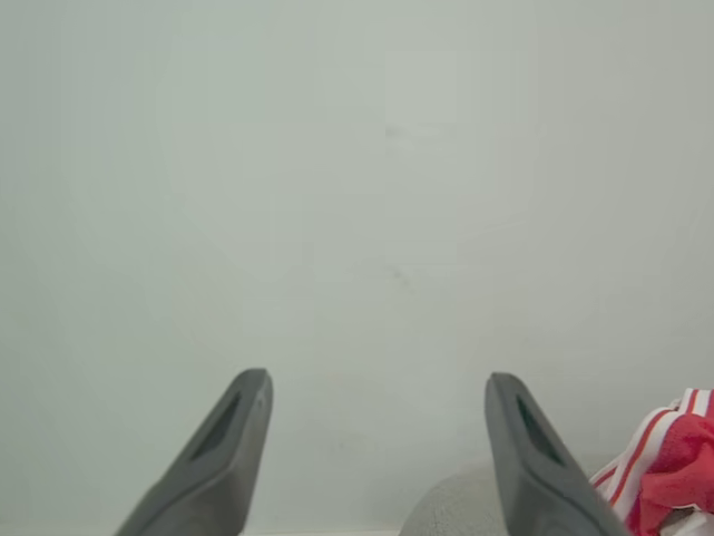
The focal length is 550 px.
Verify: the point at (469, 56) has smaller depth from the camera than the point at (583, 425). Reply YES or NO. -> YES
Compute the depth of the point at (423, 427) in camera coordinates. -> Maybe 67 centimeters.
Which is closer to where the photo was taken from, the point at (457, 99) or the point at (420, 435)? -> the point at (457, 99)
Could you work out the distance between the point at (457, 99) and the point at (469, 56)? -> Close to 4 centimeters.
